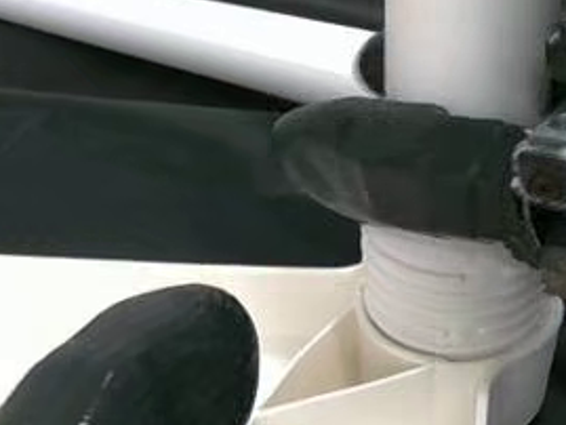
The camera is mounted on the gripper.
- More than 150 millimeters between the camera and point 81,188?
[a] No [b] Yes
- b
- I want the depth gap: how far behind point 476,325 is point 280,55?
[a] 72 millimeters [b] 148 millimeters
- b
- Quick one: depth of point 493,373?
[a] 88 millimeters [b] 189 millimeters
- b
